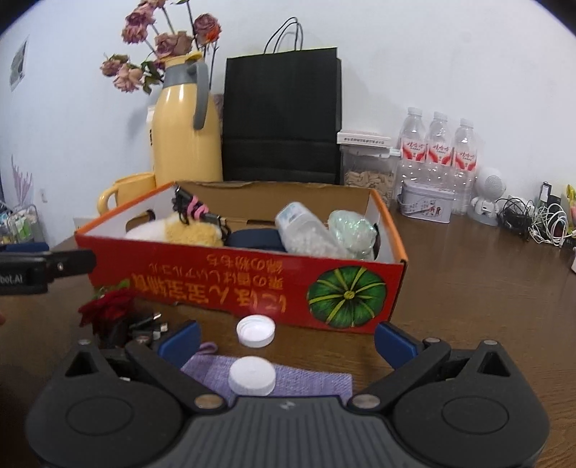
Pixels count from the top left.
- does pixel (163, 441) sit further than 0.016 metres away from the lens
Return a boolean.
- True
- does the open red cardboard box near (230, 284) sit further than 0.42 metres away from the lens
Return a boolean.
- False
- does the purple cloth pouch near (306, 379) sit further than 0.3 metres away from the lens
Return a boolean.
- False
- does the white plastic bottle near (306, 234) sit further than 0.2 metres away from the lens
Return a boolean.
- True
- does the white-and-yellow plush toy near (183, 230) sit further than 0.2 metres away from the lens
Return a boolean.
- True
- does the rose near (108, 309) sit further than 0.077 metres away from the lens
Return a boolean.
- True
